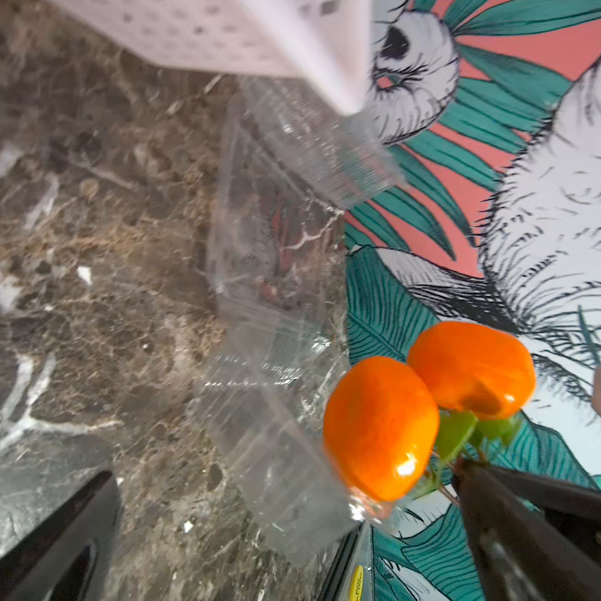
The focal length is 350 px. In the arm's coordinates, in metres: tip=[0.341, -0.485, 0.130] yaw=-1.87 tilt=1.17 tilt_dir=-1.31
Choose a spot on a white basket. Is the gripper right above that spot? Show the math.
White basket: pixel (179, 35)
Spot straight below the gripper: (48, 427)
Gap right in the picture ≈ 0.011 m
Gap up in the picture ≈ 0.144 m
Picture right, in the arm's axes = (cos(yaw), sin(yaw)) = (cos(-1.87), sin(-1.87)) = (-0.295, -0.956)
Picture up, in the arm's axes = (-sin(yaw), cos(yaw)) = (0.956, -0.295)
Move = gap right * picture right + gap up * picture up = 0.011 * (-0.295, -0.956) + 0.144 * (0.956, -0.295) = (0.134, -0.053) m
New position = tip + move = (0.341, -0.485) + (0.134, -0.053) = (0.475, -0.538) m
Length of the move = sqrt(0.134^2 + (-0.053)^2) = 0.144 m
Lined up (within 0.02 m)? 0.144 >= 0.02, so no
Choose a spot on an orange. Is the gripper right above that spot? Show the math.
Orange: pixel (381, 412)
Spot straight below the gripper: (48, 427)
Gap right in the picture ≈ 0.076 m
Gap up in the picture ≈ 0.001 m
Picture right, in the arm's axes = (cos(yaw), sin(yaw)) = (cos(-1.87), sin(-1.87)) = (-0.295, -0.956)
Picture up, in the arm's axes = (-sin(yaw), cos(yaw)) = (0.956, -0.295)
Move = gap right * picture right + gap up * picture up = 0.076 * (-0.295, -0.956) + 0.001 * (0.956, -0.295) = (-0.021, -0.073) m
New position = tip + move = (0.341, -0.485) + (-0.021, -0.073) = (0.320, -0.558) m
Length of the move = sqrt((-0.021)^2 + (-0.073)^2) = 0.076 m
Lined up (within 0.02 m)? 0.076 >= 0.02, so no
